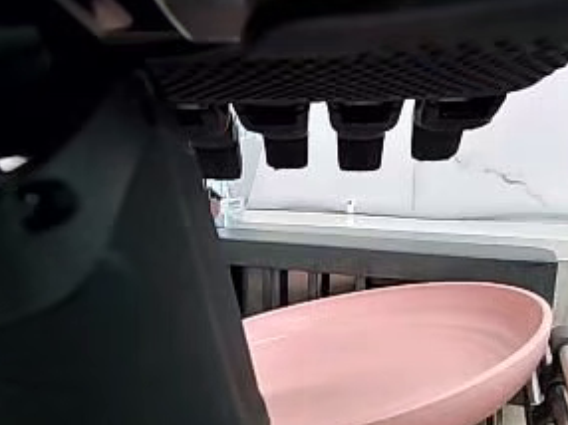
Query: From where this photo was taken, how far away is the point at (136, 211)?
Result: 5.3 cm.
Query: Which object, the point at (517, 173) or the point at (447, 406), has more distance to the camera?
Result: The point at (517, 173).
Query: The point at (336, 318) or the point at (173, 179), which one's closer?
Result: The point at (173, 179).
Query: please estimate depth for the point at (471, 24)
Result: 6.1 cm.
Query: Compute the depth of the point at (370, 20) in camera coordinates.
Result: 6.2 cm.
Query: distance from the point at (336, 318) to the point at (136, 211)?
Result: 26.9 cm.
